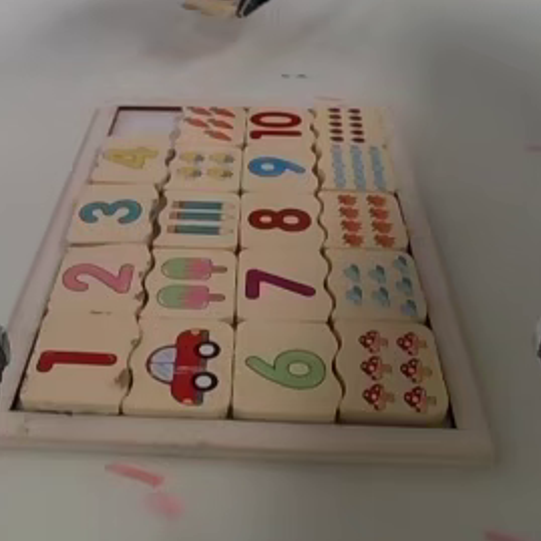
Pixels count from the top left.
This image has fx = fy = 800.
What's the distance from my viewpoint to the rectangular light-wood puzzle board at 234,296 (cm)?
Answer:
24.2 cm
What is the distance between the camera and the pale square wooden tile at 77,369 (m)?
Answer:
0.214 m
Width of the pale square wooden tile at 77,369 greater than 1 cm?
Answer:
Yes
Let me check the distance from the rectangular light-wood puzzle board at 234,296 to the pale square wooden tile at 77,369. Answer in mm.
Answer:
54 mm
